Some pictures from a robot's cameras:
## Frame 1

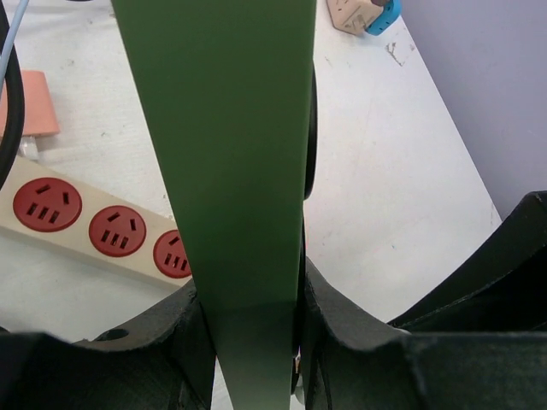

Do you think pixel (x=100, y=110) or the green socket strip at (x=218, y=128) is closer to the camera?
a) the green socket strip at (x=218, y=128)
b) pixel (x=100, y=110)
a
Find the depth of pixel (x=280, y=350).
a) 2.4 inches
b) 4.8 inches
b
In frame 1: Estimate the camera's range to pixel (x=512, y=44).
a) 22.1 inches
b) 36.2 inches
a
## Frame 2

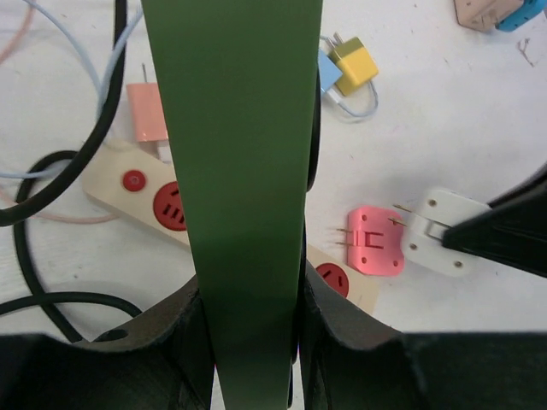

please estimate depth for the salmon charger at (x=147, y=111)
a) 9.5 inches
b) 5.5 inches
a
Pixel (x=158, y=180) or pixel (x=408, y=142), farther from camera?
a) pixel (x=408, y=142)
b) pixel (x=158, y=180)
a
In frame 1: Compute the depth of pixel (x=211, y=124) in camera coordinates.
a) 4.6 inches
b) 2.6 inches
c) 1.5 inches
b
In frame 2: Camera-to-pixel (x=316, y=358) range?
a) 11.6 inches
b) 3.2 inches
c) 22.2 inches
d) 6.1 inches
b
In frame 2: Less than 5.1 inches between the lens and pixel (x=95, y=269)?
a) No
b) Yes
a
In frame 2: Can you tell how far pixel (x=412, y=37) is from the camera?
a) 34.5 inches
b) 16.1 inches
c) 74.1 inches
b
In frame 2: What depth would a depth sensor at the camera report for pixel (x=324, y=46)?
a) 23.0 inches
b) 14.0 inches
b
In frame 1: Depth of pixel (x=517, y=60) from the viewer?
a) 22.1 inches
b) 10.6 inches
a
